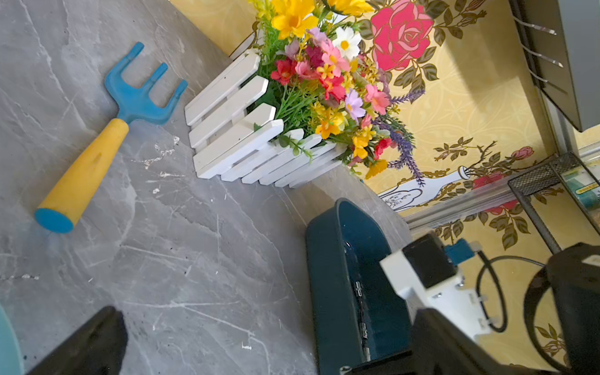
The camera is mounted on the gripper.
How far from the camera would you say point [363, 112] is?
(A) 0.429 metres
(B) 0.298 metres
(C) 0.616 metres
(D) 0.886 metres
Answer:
(B) 0.298 metres
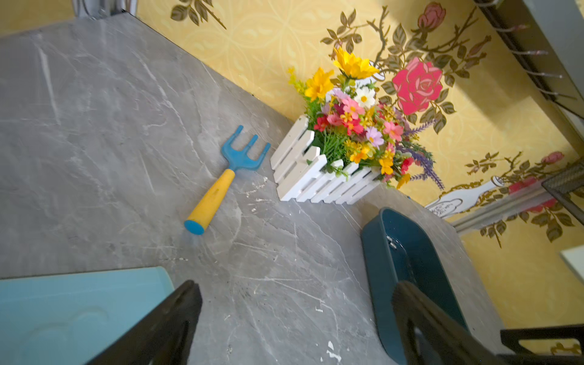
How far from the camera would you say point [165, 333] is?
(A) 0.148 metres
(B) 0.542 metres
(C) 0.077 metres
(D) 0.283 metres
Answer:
(C) 0.077 metres
